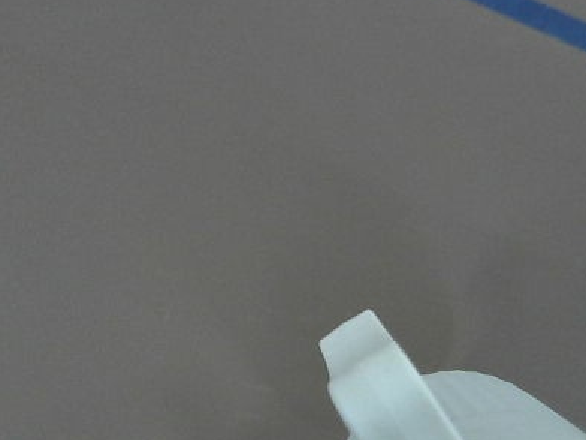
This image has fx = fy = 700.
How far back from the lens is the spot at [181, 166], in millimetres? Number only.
274

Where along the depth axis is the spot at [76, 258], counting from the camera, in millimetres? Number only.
275

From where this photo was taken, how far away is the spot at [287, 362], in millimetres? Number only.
281

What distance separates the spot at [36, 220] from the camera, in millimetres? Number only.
273

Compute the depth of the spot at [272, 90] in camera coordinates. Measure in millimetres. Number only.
274

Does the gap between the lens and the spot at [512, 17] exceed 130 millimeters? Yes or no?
Yes

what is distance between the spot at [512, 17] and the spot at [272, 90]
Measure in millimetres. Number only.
99

